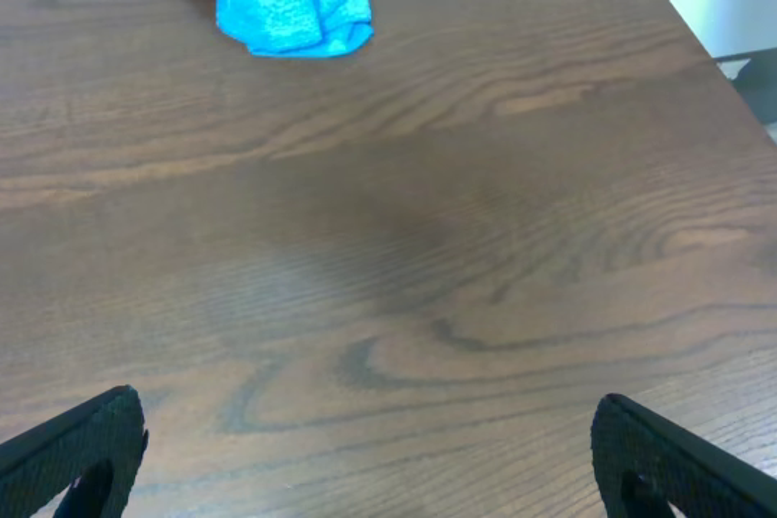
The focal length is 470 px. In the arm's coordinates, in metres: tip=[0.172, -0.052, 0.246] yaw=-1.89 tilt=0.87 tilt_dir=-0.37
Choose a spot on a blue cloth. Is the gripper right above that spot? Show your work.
Blue cloth: pixel (291, 23)
Spot straight below the gripper: (344, 460)
Error right in the image ≈ -0.060 m
Error up in the image ≈ 0.380 m
Image right, in the arm's axes = (cos(yaw), sin(yaw)) = (cos(-1.89), sin(-1.89)) = (-0.314, -0.949)
Image up, in the arm's axes = (-sin(yaw), cos(yaw)) = (0.949, -0.314)
Move = error right * image right + error up * image up = -0.060 * (-0.314, -0.949) + 0.380 * (0.949, -0.314) = (0.379, -0.062) m
New position = tip + move = (0.172, -0.052) + (0.379, -0.062) = (0.551, -0.114) m
Length of the move = sqrt(0.379^2 + (-0.062)^2) = 0.384 m
Lined up (within 0.02 m)? 0.384 >= 0.02, so no
